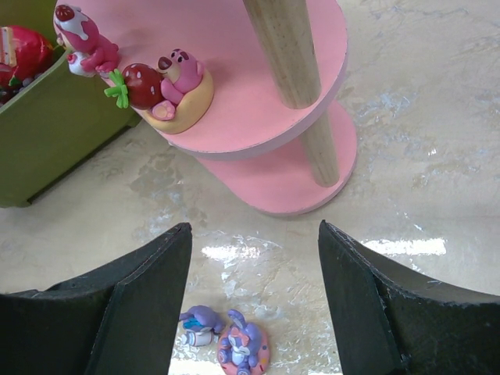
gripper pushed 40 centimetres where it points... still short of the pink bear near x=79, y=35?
no
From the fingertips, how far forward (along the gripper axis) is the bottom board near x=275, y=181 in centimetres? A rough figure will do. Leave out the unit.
17
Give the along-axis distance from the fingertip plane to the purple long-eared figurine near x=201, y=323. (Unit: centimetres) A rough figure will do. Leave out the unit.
2
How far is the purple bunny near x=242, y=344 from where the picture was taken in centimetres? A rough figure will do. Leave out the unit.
31
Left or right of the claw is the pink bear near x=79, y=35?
left
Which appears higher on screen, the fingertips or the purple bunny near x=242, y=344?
the fingertips
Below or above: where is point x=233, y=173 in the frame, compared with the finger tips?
above
